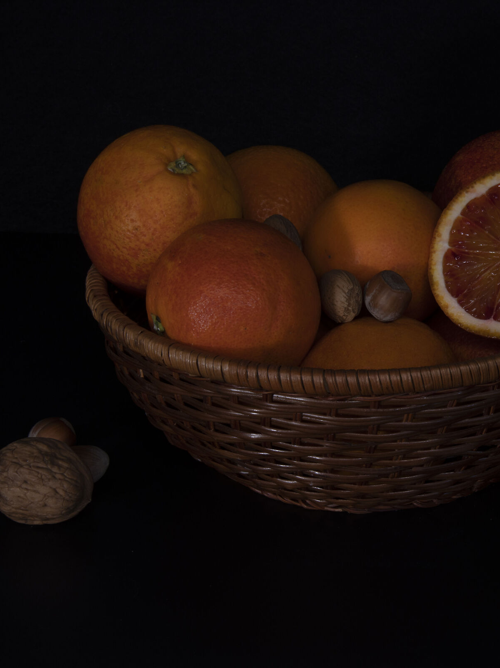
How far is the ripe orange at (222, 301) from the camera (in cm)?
59.1
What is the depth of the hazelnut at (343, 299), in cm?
58.8
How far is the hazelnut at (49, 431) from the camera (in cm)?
65.1
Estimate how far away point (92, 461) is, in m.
0.62
